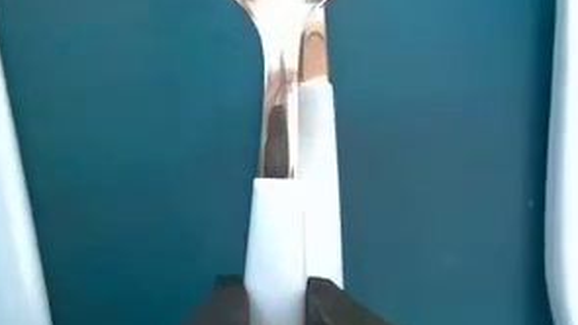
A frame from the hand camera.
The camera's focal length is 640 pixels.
point (x=424, y=165) vs point (x=14, y=153) nearer camera: point (x=14, y=153)
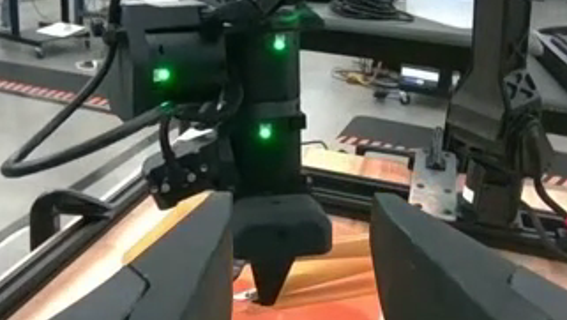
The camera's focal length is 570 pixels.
point (x=461, y=39) vs point (x=241, y=149) nearer camera: point (x=241, y=149)
